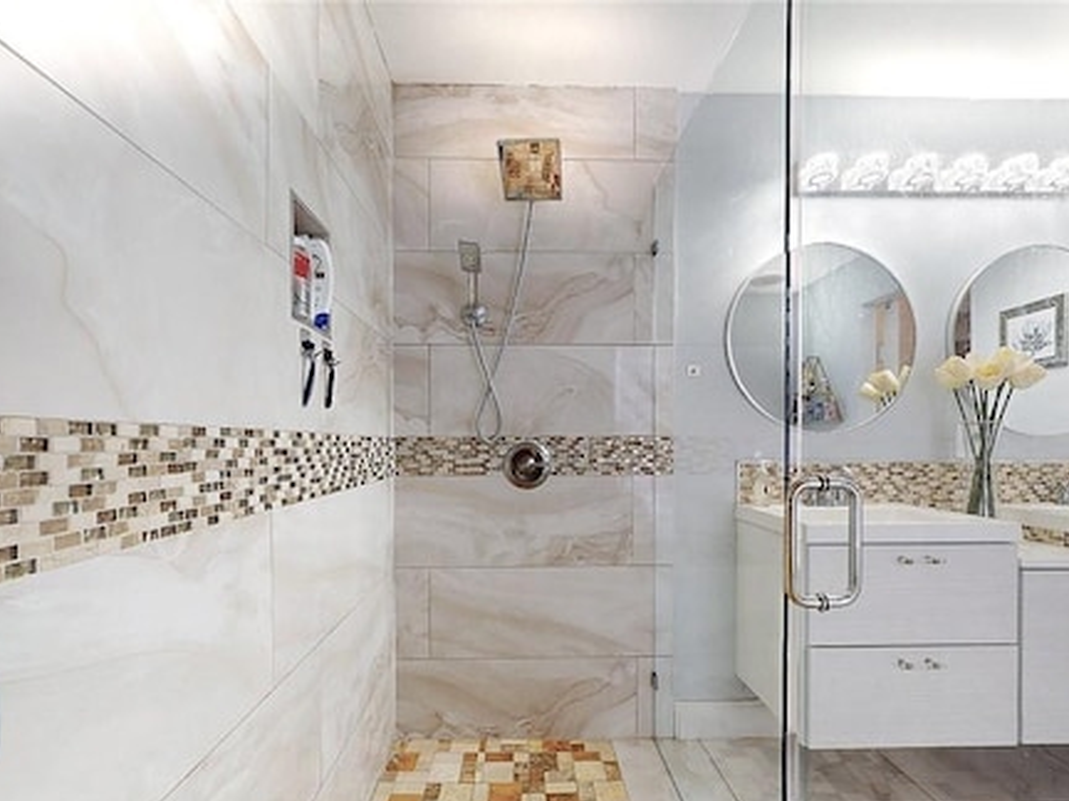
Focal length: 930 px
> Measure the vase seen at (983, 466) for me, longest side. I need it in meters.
about 0.30 m
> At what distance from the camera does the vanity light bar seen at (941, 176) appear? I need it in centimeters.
about 298 cm
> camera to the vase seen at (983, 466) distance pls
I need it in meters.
about 2.93 m
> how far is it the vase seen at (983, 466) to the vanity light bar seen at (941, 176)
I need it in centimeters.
about 93 cm
